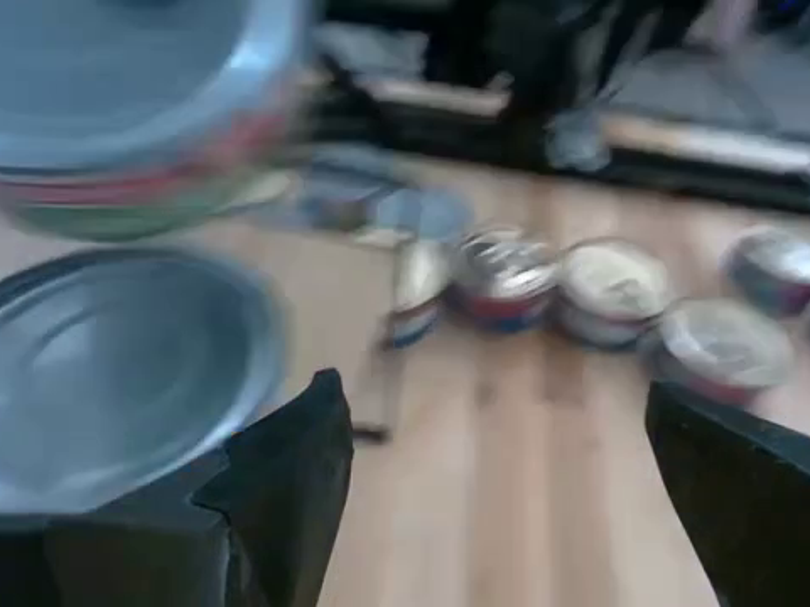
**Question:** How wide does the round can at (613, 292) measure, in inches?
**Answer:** 3.2in.

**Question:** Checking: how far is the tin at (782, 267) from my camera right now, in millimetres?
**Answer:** 455mm.

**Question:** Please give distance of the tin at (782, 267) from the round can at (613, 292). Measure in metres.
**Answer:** 0.168m.

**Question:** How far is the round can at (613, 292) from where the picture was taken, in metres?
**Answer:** 0.400m.

